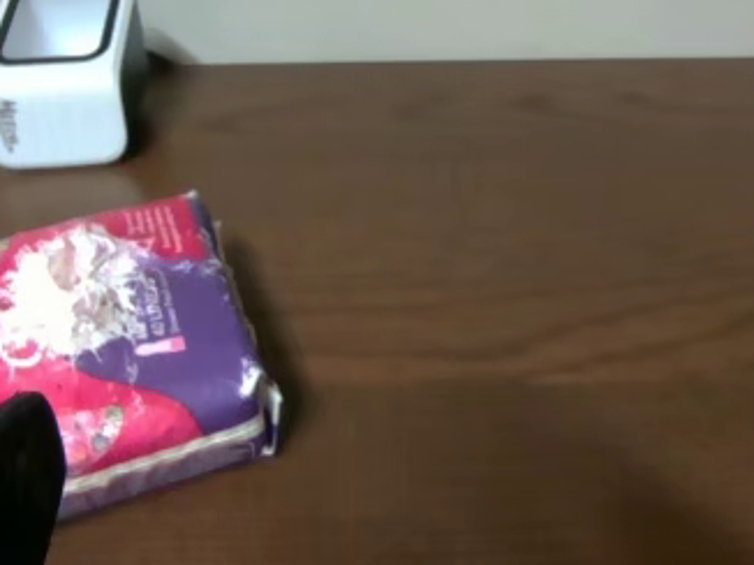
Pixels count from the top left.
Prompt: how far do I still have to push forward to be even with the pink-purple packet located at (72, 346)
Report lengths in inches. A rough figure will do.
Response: About 5 in

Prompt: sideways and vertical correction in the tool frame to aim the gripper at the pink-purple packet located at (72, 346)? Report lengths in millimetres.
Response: 120 mm left, then 84 mm down

